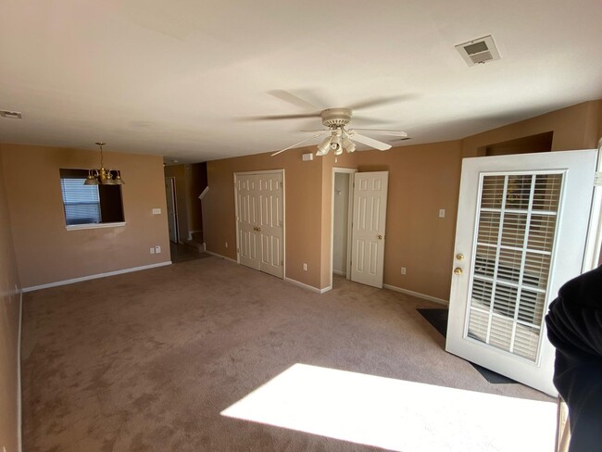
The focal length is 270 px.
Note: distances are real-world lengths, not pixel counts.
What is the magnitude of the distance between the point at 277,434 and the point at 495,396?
1774 millimetres

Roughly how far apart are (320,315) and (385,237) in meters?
1.71

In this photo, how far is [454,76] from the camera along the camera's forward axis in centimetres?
156

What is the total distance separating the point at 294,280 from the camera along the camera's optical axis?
4676 millimetres

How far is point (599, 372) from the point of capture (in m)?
0.69

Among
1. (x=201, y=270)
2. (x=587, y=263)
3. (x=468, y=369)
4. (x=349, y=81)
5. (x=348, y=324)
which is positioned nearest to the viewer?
(x=349, y=81)

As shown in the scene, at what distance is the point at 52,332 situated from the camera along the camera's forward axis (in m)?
3.07

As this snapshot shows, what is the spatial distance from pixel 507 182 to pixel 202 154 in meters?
4.69

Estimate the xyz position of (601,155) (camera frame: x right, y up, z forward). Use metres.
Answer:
(2.13, 0.50, 1.92)

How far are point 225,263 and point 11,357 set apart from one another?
3873 mm

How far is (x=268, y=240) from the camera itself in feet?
16.7

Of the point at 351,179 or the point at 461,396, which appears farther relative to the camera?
the point at 351,179

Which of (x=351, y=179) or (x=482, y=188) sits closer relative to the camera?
(x=482, y=188)

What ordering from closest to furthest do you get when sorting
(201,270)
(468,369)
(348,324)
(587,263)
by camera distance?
(587,263)
(468,369)
(348,324)
(201,270)

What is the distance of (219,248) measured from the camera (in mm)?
6441

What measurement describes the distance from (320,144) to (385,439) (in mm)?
2204

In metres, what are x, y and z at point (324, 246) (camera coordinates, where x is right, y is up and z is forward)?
(0.37, -0.33, 4.22)

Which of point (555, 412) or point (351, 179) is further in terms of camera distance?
point (351, 179)

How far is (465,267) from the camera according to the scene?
259cm

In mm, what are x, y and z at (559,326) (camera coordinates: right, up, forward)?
(730, -284, 763)

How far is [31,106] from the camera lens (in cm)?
212

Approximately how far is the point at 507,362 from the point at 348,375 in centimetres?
141

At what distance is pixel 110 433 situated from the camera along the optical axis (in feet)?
6.05
